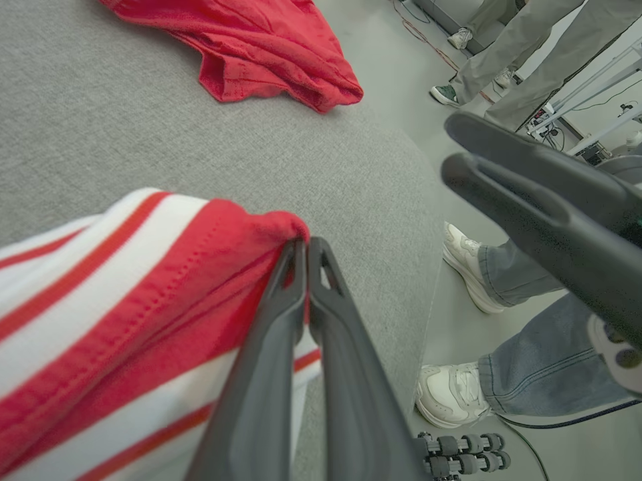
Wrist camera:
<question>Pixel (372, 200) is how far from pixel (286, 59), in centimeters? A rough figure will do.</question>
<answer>11 centimeters</answer>
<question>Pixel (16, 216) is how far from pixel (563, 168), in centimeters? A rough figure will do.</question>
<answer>19 centimeters</answer>
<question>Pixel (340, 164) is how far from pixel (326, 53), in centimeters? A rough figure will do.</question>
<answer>8 centimeters</answer>
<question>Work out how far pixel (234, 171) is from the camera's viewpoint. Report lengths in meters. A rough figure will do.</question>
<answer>0.16 meters</answer>
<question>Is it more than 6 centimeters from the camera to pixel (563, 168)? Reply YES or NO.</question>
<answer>YES</answer>
